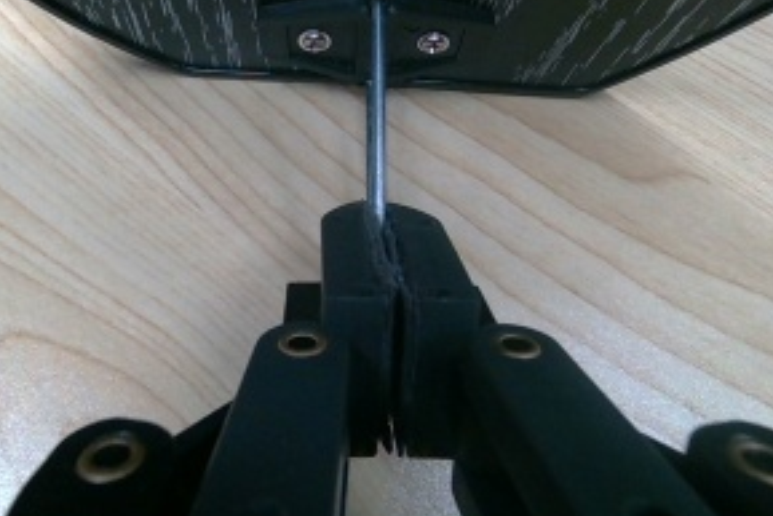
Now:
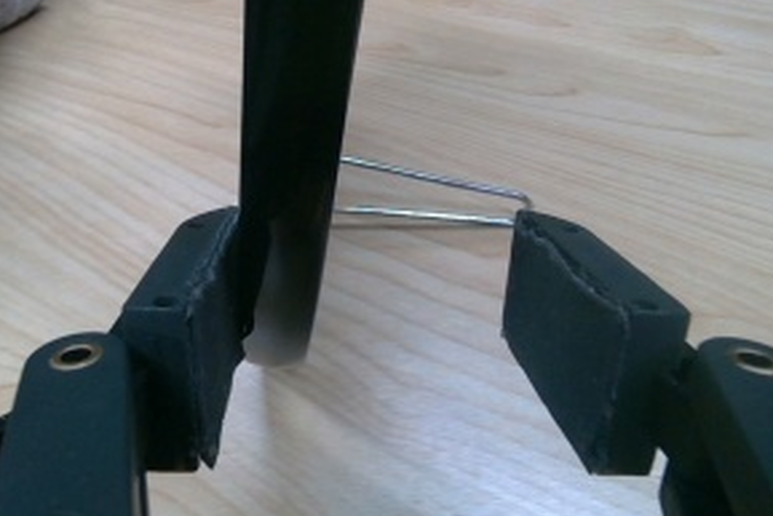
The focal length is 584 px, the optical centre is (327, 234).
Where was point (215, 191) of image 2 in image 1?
hidden
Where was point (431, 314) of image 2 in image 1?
[545, 247]
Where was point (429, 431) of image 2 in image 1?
hidden
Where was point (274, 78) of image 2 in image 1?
moved
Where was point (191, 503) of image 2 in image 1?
hidden
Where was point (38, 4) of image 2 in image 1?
out of view
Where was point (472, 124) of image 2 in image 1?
out of view
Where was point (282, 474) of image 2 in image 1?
hidden
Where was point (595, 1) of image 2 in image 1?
out of view
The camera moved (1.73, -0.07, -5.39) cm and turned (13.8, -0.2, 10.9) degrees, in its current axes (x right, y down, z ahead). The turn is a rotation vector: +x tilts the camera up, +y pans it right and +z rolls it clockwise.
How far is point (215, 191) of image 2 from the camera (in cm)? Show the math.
In image 1: hidden, so can't triangulate
Depth by eye ≈ 21.5 cm
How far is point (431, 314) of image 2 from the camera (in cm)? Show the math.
In image 1: (545, 247)
Lens distortion: small
Corrected for the turn = (545, 247) rotated by (-13.8, 0.2, -10.9) degrees = (565, 347)
Parallax in x = 565 - 431 = 134 px
Pixels from centre = 565 - 327 = 238 px
Depth = (focal length * move right - pixels from centre * move ahead) / parallax = (584 * 1.73 - 238 * (-5.39)) / 134 = (1010.32 - (-1282.82)) / 134 = 2293.14 / 134 = 17.1 cm
